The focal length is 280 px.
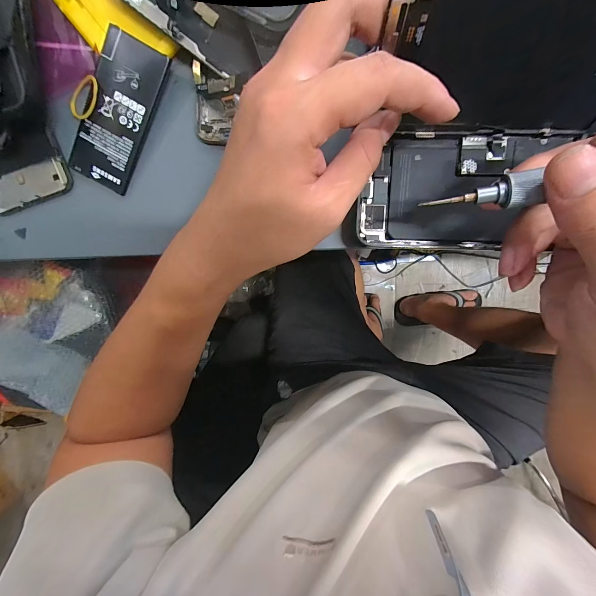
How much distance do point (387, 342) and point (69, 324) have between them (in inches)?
36.08

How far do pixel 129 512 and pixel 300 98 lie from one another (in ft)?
0.901

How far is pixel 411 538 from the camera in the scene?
0.189 meters

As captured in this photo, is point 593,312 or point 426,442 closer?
point 593,312

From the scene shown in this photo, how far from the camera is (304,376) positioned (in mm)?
472

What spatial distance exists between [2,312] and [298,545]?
68.6 centimetres

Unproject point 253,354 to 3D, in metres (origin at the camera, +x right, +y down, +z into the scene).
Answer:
(-0.089, 0.113, 0.560)

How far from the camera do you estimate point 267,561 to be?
16.5 centimetres

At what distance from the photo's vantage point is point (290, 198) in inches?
5.29

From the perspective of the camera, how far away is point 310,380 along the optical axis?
47.1cm

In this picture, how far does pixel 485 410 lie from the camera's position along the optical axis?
48.2 centimetres

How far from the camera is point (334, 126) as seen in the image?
12.4 centimetres

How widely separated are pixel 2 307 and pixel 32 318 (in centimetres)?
4.8

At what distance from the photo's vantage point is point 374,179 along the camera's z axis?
18.9 cm

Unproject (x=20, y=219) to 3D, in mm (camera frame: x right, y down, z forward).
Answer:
(-217, -61, 218)

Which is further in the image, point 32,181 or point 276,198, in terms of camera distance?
point 32,181

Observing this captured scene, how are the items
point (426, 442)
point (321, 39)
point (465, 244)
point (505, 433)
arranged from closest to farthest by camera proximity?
point (321, 39) < point (465, 244) < point (426, 442) < point (505, 433)

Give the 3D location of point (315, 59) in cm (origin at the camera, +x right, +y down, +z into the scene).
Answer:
(0.8, -10.8, 12.6)

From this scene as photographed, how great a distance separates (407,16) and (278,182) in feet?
0.313

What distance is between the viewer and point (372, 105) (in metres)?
0.123

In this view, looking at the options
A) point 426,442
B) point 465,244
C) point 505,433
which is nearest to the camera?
point 465,244

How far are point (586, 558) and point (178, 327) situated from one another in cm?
32.3

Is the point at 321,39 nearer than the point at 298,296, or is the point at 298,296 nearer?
the point at 321,39
